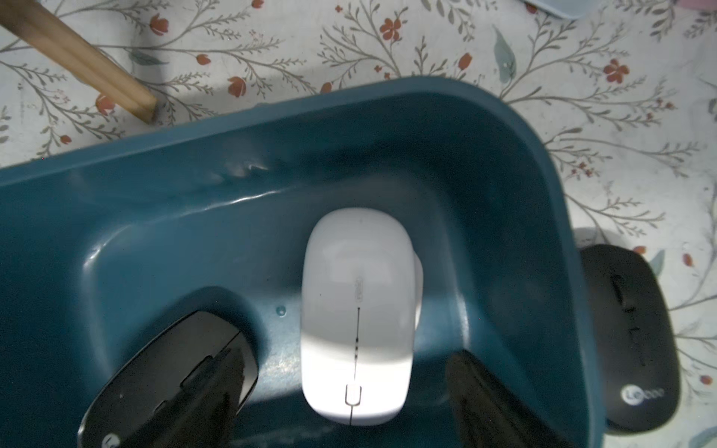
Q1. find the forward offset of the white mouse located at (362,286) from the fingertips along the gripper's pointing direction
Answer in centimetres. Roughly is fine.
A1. About 3 centimetres.

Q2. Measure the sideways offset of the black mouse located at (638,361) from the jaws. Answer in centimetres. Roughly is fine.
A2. 14 centimetres to the right.

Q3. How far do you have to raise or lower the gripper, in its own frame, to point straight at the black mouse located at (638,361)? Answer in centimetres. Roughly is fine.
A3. 3 centimetres down.

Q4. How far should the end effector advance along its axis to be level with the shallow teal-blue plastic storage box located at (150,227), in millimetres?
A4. About 66 millimetres.

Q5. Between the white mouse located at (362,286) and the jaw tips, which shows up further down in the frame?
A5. The jaw tips.

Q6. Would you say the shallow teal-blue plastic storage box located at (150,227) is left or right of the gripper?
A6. Left.

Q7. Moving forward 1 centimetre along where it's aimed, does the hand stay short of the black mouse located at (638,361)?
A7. Yes.

